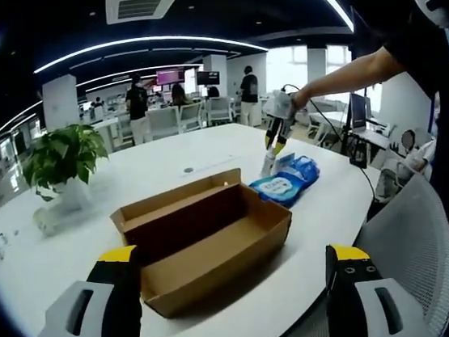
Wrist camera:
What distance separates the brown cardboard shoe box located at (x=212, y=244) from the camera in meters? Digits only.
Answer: 0.35
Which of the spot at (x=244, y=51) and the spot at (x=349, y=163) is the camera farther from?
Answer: spot at (x=244, y=51)
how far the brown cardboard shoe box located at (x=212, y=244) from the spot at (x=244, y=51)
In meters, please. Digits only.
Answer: 7.20
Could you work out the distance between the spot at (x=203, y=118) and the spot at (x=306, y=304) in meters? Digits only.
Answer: 3.48
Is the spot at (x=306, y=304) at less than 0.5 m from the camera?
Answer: Yes
